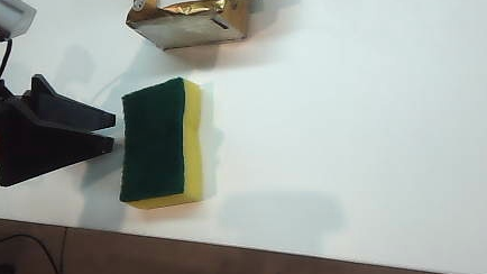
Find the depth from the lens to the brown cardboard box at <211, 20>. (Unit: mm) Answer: 415
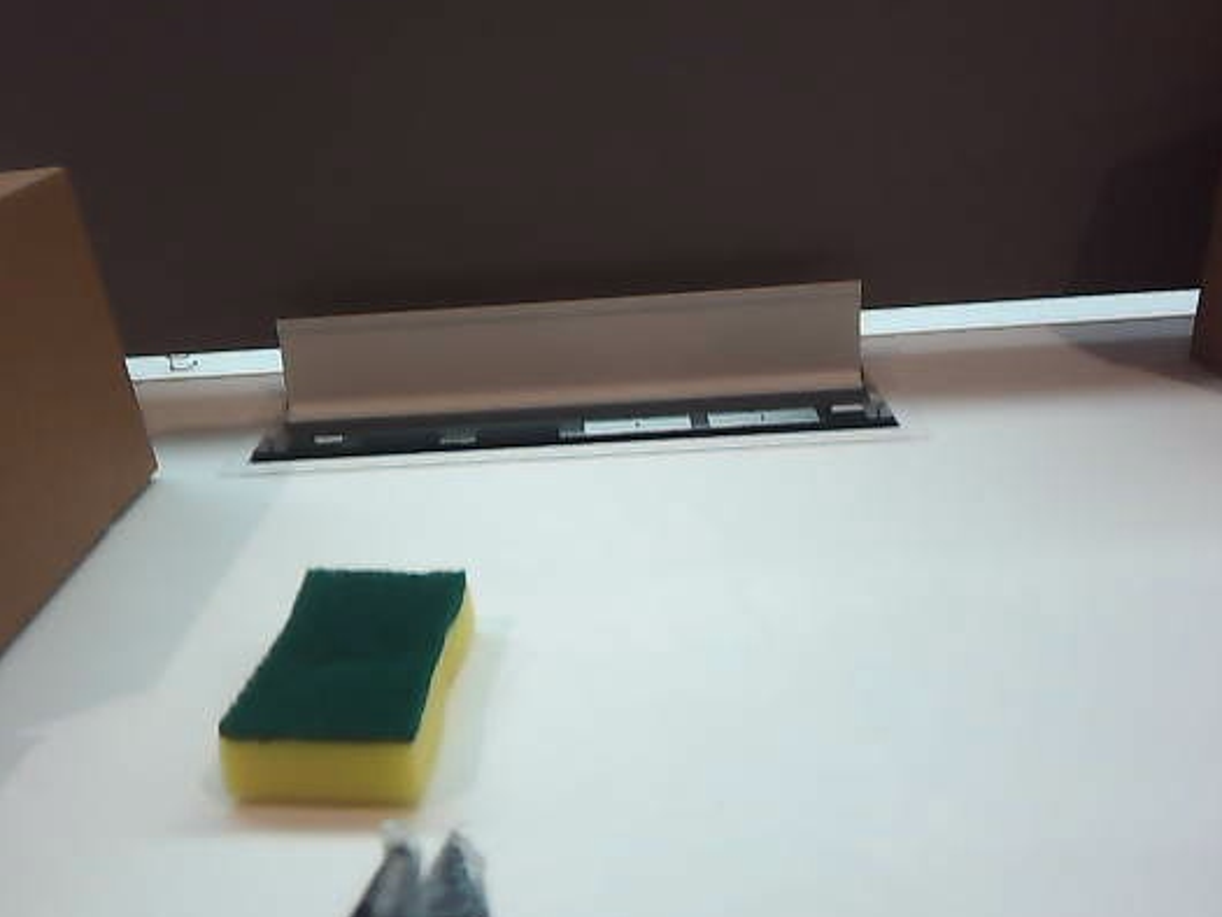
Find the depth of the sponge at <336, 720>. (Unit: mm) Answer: 364
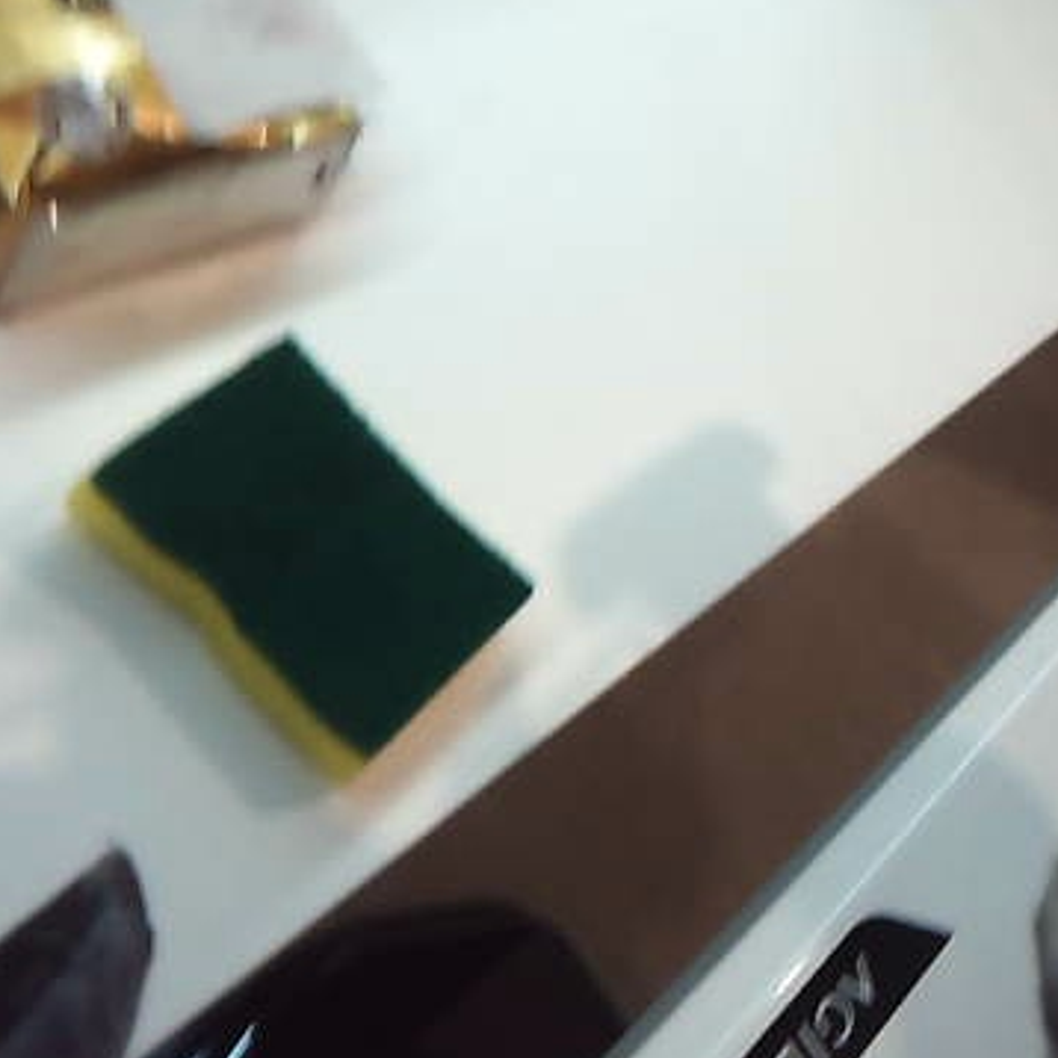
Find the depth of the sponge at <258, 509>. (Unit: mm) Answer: 347
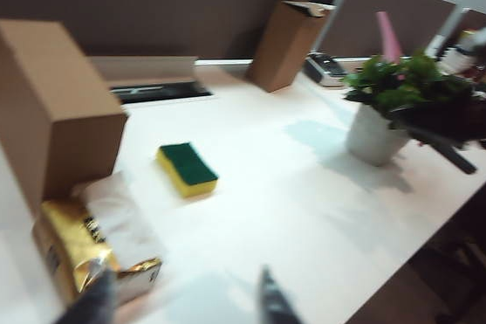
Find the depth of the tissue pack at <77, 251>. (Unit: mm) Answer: 441
